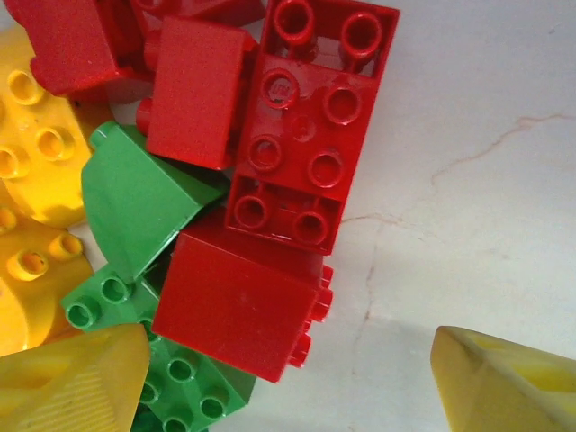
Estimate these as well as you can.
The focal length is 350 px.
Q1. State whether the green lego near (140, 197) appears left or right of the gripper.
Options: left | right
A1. left

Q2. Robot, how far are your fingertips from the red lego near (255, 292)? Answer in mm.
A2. 17 mm

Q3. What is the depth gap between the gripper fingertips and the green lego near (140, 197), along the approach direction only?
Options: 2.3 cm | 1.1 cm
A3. 1.1 cm

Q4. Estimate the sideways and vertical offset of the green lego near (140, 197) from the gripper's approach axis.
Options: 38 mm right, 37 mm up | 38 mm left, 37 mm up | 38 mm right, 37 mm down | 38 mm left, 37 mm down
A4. 38 mm left, 37 mm up

